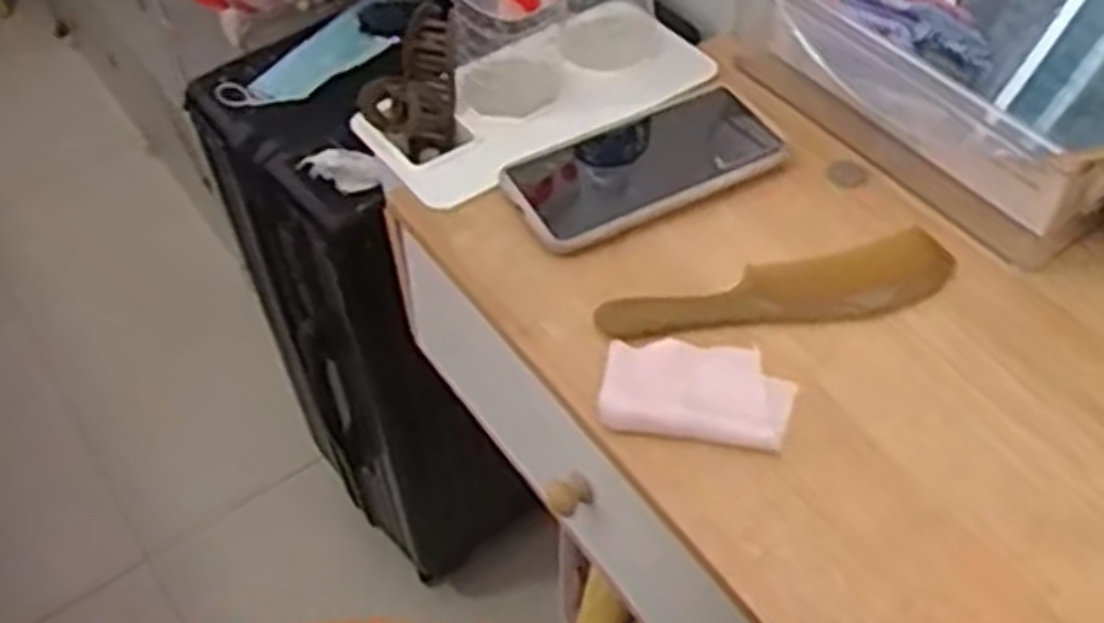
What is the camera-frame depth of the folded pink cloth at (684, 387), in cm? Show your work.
Edges: (602, 378), (793, 404)
Actual span across the line of sight ≈ 9.8 cm
Span in pixels = √((793 − 602)² + (404 − 378)²) = 193 px
Focal length ≈ 1090 px
Depth = focal length × actual span ÷ span in pixels = 1090 × 9.8 ÷ 193 = 55.3 cm
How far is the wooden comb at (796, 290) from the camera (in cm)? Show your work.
Edges: (613, 338), (953, 257)
Actual span across the line of sight ≈ 19.3 cm
Span in pixels = √((953 − 613)² + (338 − 257)²) = 350 px
Depth = focal length × actual span ÷ span in pixels = 1090 × 19.3 ÷ 350 = 60.1 cm
